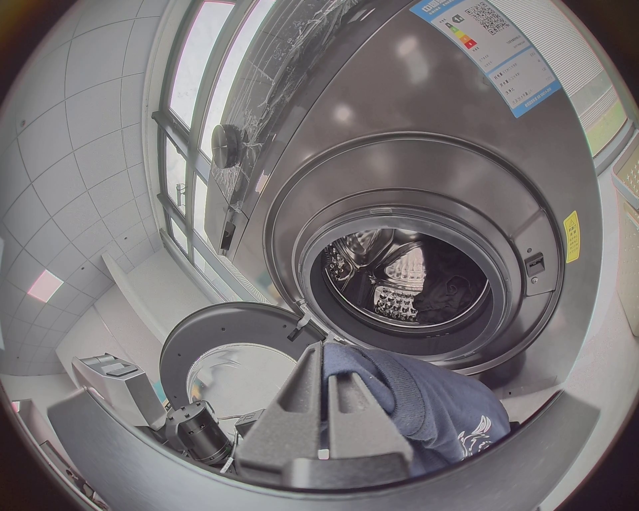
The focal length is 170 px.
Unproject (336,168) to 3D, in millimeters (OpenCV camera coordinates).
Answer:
(16, -84, 157)

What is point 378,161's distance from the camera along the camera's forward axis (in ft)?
0.44

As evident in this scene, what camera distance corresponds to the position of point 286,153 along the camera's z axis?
0.17 meters

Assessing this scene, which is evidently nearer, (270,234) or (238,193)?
(238,193)

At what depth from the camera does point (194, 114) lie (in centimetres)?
102.0

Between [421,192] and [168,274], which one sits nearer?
[421,192]

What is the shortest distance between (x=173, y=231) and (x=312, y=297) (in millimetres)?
3686

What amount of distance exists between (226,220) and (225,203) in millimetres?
38

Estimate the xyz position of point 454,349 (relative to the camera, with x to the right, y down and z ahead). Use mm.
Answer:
(226, 159, 221)

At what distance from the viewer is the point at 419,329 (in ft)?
1.07

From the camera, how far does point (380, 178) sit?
14.5 cm

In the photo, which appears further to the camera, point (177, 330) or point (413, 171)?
point (177, 330)

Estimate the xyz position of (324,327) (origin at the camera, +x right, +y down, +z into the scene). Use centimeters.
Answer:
(1.1, 16.8, 38.3)

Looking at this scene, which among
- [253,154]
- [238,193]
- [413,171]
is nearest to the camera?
[413,171]

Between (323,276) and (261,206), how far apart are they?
7.41 inches

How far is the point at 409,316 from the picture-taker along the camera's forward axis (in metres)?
0.40

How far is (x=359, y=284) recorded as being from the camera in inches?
21.44

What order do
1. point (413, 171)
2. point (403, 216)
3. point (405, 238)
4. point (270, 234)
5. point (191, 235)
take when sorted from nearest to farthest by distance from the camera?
point (413, 171) → point (403, 216) → point (270, 234) → point (405, 238) → point (191, 235)

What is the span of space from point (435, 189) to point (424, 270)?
379 millimetres

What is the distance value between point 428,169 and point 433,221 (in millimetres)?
47

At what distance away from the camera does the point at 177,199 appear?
1854mm

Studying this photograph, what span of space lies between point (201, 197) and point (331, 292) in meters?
2.07

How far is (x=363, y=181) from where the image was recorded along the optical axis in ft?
0.51
